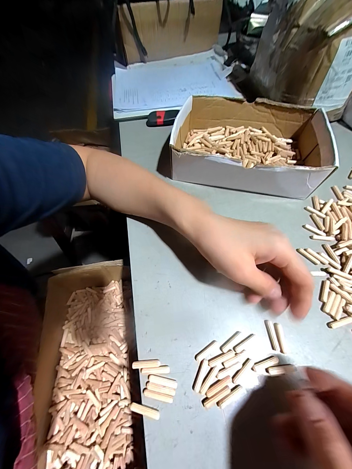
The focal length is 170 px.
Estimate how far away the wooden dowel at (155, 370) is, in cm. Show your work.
Edges: (140, 370), (169, 369)
True size ≈ 3.1 cm
Size in the image = √((169 - 140)² + (370 - 369)²) = 29 px
Depth = focal length × true size / size in the image = 170 × 3.1 / 29 = 18.2 cm
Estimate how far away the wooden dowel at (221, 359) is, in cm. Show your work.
Edges: (208, 364), (234, 352)
True size ≈ 3.1 cm
Size in the image = √((234 - 208)² + (364 - 352)²) = 29 px
Depth = focal length × true size / size in the image = 170 × 3.1 / 29 = 18.2 cm
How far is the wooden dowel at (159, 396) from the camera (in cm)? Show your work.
Edges: (143, 392), (172, 401)
True size ≈ 3.1 cm
Size in the image = √((172 - 143)² + (401 - 392)²) = 30 px
Depth = focal length × true size / size in the image = 170 × 3.1 / 30 = 17.6 cm
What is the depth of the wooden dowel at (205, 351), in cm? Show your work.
Edges: (195, 360), (216, 342)
True size ≈ 3.1 cm
Size in the image = √((216 - 195)² + (360 - 342)²) = 28 px
Depth = focal length × true size / size in the image = 170 × 3.1 / 28 = 18.8 cm
